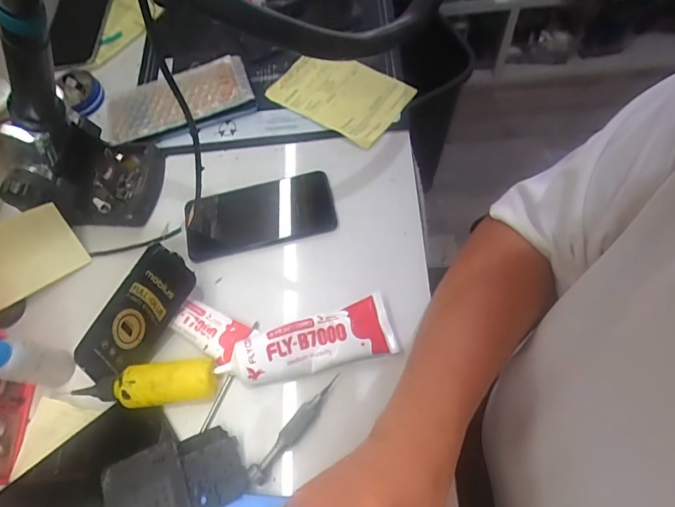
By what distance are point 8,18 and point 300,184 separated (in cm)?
27.5

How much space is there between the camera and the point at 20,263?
0.448 m

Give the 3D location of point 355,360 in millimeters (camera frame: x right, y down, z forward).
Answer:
(16, 97, 397)

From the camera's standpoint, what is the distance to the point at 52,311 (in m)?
0.457

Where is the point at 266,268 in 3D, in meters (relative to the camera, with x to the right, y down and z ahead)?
(-0.115, 0.025, 0.706)

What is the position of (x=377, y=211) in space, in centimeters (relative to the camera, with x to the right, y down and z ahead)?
(4.8, -5.0, 52.3)

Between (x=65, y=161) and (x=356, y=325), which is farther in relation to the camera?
(x=65, y=161)

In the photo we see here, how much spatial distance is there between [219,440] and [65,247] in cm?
26.6

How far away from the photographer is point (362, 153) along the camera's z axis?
50.3cm

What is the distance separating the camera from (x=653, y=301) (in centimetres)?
25.3

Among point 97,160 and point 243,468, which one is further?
point 97,160

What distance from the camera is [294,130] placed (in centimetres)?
53.4

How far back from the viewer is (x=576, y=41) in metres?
1.534

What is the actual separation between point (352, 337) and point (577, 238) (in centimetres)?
19.7

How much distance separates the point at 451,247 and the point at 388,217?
0.841 meters

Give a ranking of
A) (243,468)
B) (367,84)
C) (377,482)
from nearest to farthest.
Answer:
(377,482) < (243,468) < (367,84)

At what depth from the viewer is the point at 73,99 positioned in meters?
0.595

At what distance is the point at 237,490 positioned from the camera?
0.359 meters

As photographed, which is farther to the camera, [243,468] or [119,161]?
[119,161]

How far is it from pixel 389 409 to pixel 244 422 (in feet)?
0.533

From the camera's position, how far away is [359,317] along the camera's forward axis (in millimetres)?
399

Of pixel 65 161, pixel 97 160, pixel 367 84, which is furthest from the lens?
pixel 367 84

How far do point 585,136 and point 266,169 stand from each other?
75.21 inches
